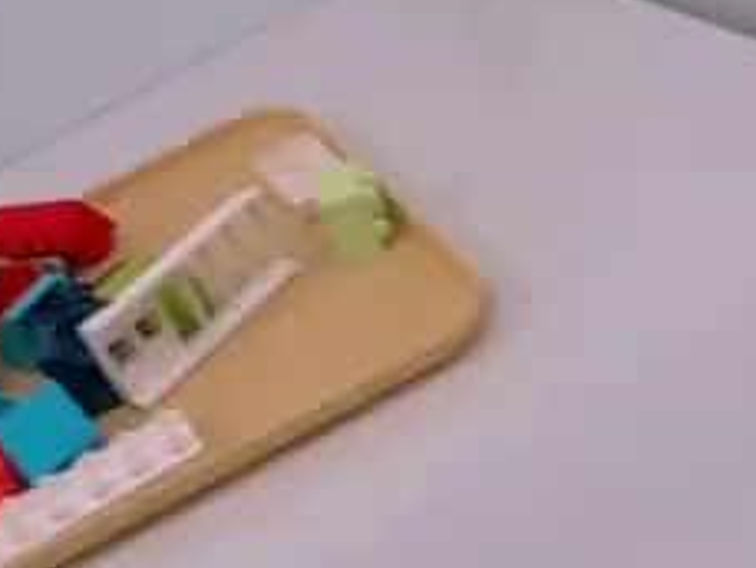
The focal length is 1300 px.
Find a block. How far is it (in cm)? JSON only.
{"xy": [44, 434], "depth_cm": 48.5}
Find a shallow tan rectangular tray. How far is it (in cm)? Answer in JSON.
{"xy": [344, 335], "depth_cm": 50.6}
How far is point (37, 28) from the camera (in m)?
0.79
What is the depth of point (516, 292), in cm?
49.5
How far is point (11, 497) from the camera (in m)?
0.48
